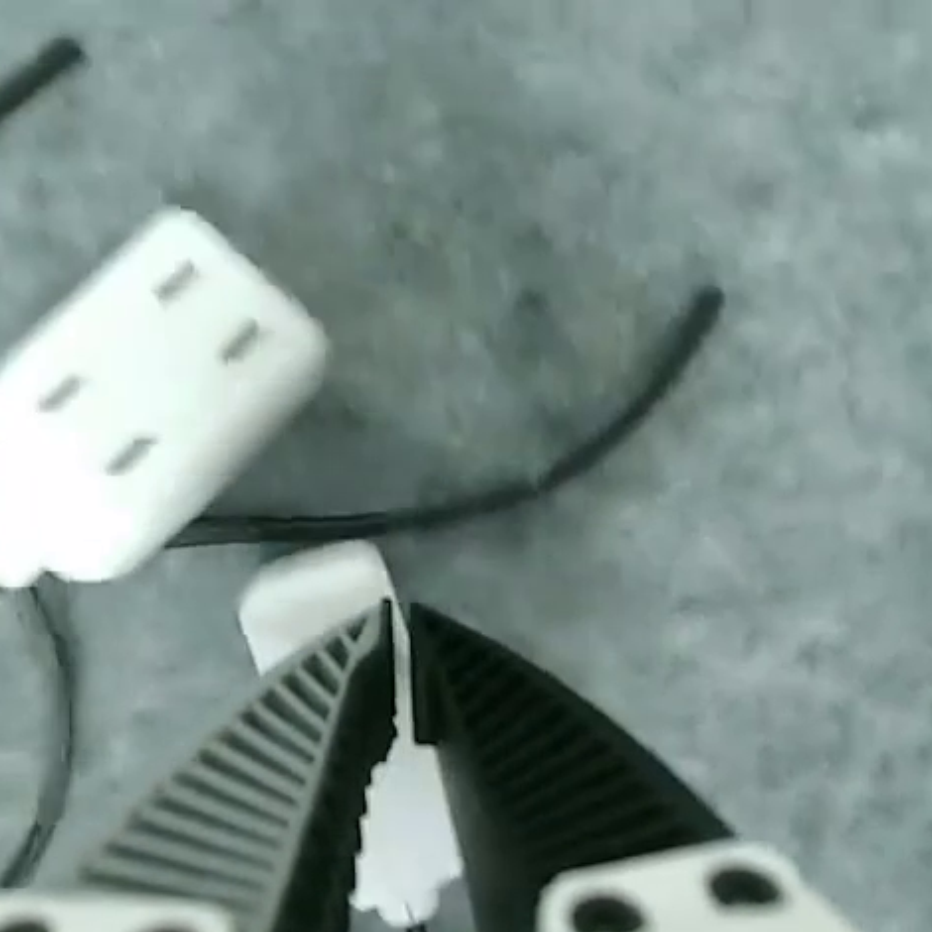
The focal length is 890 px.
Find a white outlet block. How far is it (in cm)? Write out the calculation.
Location: (127, 421)
Opposite edges: (32, 333), (205, 506)
Apparent size = sqrt((205 - 32)^2 + (506 - 333)^2) = 245 px
Physical size: about 3.0 cm
Depth = focal length * physical size / apparent size = 890 * 3.0 / 245 = 10.9 cm
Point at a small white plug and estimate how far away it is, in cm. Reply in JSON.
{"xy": [322, 593], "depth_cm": 12.9}
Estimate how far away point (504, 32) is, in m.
0.13
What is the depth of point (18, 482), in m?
0.11
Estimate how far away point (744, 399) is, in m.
0.14
